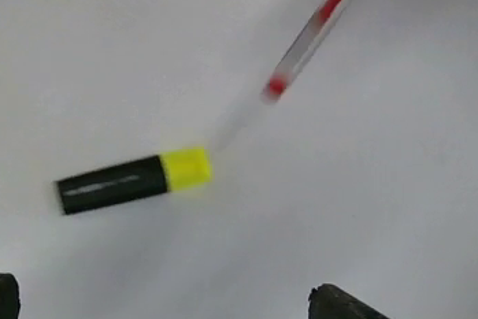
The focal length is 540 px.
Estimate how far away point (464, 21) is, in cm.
46.7
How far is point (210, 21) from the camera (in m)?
0.405
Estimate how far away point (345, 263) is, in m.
0.405
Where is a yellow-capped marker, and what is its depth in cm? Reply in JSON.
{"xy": [130, 181], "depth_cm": 35.7}
